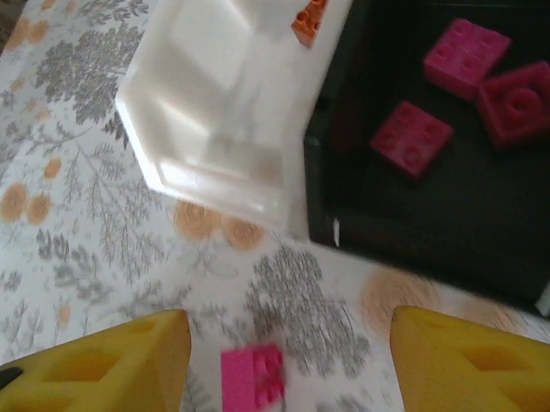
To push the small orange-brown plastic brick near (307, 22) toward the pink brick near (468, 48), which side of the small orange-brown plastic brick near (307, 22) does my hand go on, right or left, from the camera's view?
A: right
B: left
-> B
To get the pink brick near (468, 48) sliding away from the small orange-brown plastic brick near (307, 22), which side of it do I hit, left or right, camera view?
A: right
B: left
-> B
